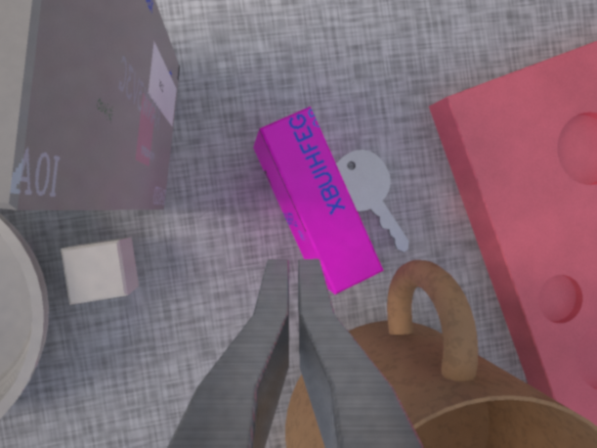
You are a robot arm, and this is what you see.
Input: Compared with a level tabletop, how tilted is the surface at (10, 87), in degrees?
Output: approximately 0 degrees
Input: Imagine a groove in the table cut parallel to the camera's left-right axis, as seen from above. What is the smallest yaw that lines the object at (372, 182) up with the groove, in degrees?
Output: approximately 47 degrees
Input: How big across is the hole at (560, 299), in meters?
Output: approximately 0.02m
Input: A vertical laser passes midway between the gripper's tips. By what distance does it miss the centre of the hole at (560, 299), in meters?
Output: approximately 0.13m
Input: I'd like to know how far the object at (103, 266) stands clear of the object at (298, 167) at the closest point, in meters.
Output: approximately 0.06m
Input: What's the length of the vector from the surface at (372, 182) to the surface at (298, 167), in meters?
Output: approximately 0.06m
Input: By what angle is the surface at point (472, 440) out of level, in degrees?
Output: approximately 0 degrees
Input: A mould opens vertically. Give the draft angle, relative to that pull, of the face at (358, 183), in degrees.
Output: approximately 90 degrees
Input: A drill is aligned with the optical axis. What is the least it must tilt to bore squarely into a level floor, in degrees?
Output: approximately 9 degrees
